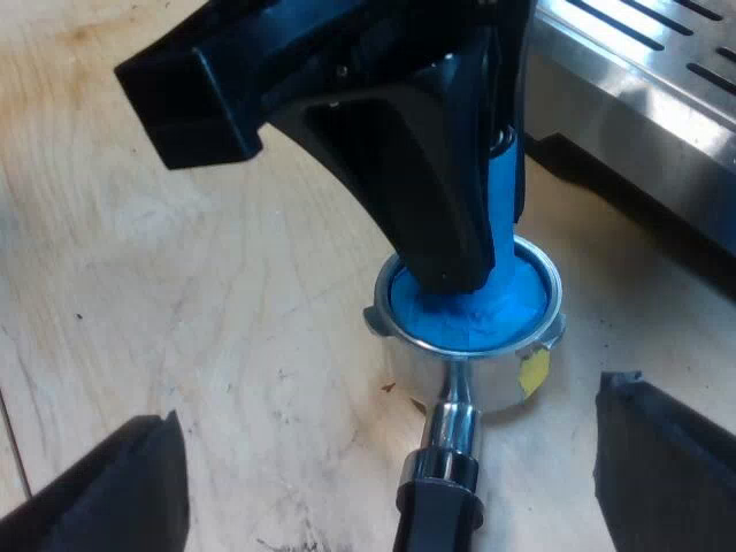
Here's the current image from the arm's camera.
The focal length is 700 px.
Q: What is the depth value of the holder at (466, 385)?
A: 0.217 metres
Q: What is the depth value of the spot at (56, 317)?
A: 0.292 metres
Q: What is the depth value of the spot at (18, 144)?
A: 0.372 metres
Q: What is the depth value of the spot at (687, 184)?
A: 0.246 metres
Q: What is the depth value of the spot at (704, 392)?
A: 0.237 metres
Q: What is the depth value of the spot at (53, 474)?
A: 0.245 metres
